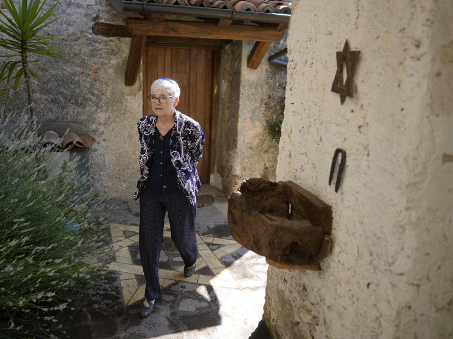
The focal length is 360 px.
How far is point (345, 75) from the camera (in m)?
1.46
